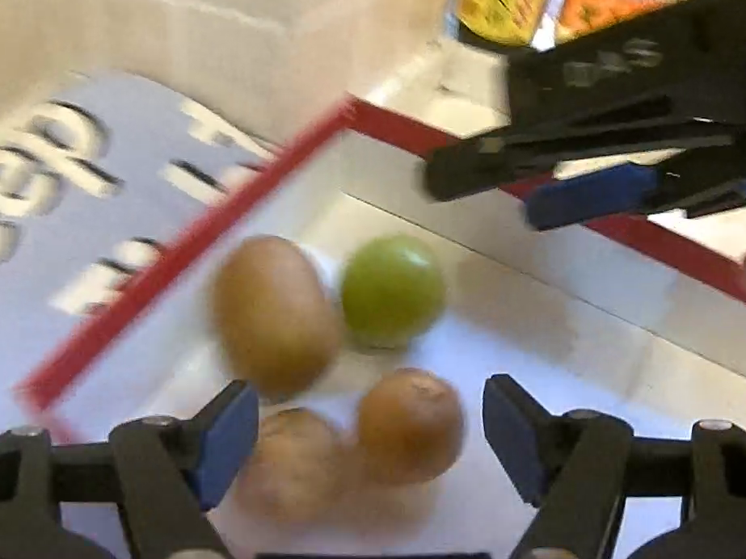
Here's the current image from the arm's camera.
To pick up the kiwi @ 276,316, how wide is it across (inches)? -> about 1.8 in
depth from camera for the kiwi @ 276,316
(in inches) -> about 9.3 in
